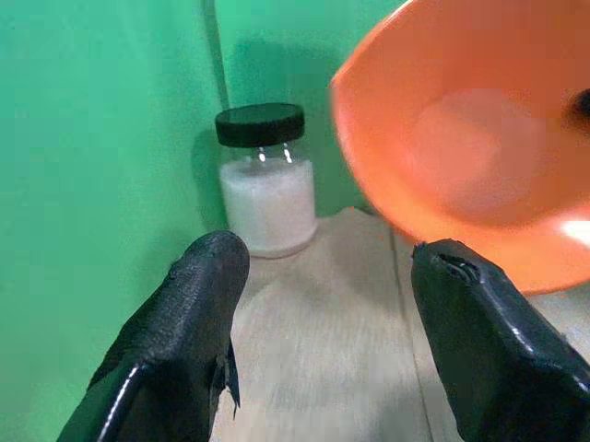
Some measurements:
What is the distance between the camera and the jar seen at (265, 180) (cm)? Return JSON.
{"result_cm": 39.3}

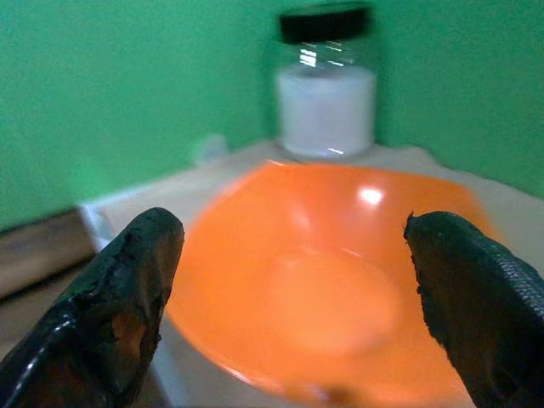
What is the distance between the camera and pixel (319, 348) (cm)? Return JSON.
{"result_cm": 20.2}

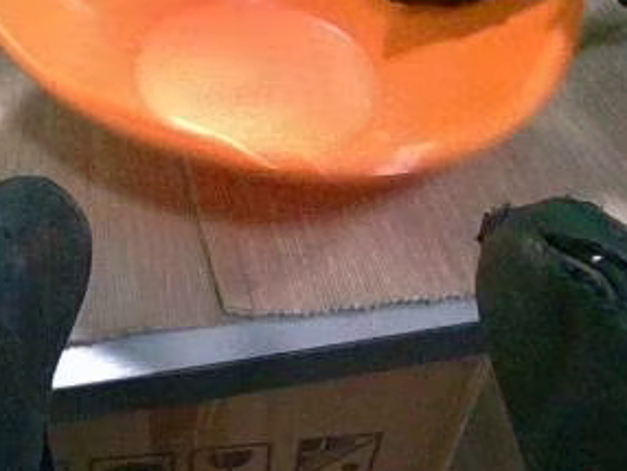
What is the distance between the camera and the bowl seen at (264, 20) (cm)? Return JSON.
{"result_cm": 34.5}

